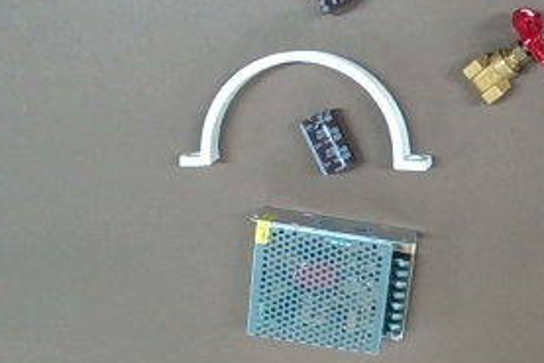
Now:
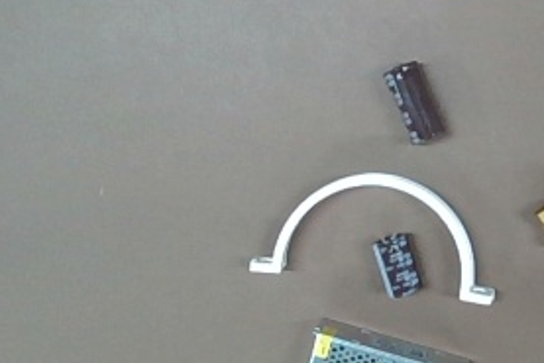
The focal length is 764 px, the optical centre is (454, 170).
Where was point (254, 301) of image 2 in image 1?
[191, 197]
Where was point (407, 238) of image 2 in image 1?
[333, 113]
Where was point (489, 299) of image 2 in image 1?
[426, 165]
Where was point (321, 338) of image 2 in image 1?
[260, 224]
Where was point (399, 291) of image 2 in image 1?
[331, 167]
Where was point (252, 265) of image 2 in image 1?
[182, 161]
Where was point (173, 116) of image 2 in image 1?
[80, 18]
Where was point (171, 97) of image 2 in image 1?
out of view
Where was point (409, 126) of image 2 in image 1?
out of view
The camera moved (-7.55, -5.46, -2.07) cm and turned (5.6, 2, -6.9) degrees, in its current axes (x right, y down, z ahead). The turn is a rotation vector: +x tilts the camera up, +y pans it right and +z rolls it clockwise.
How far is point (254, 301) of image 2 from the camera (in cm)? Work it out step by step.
In image 1: (191, 197)
Lens distortion: small
With the camera's turn undone = (191, 197) rotated by (-5.6, -2, 6.9) degrees = (153, 239)
Disparity in x = 153 − 254 = -101 px
Pixels from centre = 153 − 454 = -301 px
Depth = (focal length × move right − pixels from centre × move ahead) ÷ disparity = (764 × (-7.55) − (-301) × (-2.07)) ÷ (-101) = (-5768.2 − 623.07) ÷ (-101) = -6391.27 ÷ (-101) = 63.3 cm
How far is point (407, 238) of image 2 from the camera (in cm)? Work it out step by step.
In image 1: (333, 113)
Lens distortion: small
With the camera's turn undone = (333, 113) rotated by (-5.6, -2, 6.9) degrees = (309, 172)
Disparity in x = 309 − 407 = -98 px
Pixels from centre = 309 − 454 = -145 px
Depth = (focal length × move right − pixels from centre × move ahead) ÷ disparity = (764 × (-7.55) − (-145) × (-2.07)) ÷ (-98) = (-5768.2 − 300.15) ÷ (-98) = -6068.35 ÷ (-98) = 61.9 cm
